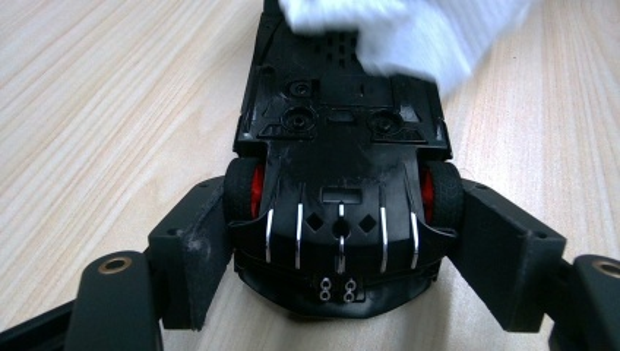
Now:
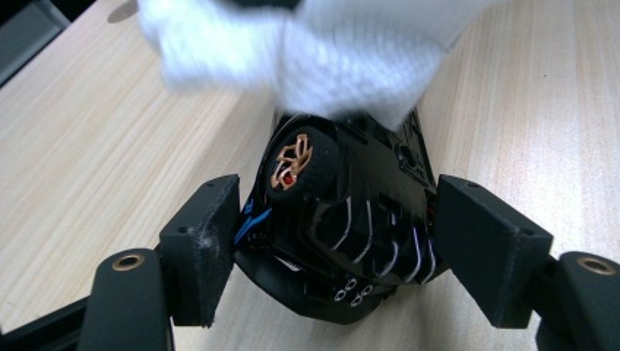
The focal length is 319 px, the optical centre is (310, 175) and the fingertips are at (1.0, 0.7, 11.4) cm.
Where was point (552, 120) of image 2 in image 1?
[519, 100]
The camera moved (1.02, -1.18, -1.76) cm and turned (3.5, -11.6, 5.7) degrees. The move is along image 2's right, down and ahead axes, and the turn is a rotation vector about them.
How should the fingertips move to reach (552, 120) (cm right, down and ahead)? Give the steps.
Match in image 1: (519, 100)
Lens distortion: small
Corrected for the turn = (519, 100) rotated by (-3.5, 11.6, -5.7) degrees = (613, 82)
Shift in x = 613 - 552 = 61 px
Pixels from centre = 613 - 310 = 303 px
Depth = (focal length * move right - pixels from centre * move ahead) / shift = (319 * 1.02 - 303 * (-1.76)) / 61 = (325.38 - (-533.28)) / 61 = 858.66 / 61 = 14.1 cm
Right of the camera = (x - centre x) * depth / focal length = (552 - 310) * 14.1 / 319 = 10.7 cm
Down from the camera = (y - centre y) * depth / focal length = (120 - 175) * 14.1 / 319 = -2.4 cm
Offset = (right, down, depth) - fingertips = (10.7, -2.4, 14.1) - (1.0, 0.7, 11.4) = (9.7, -3.1, 2.7) cm
Between the fingers? no
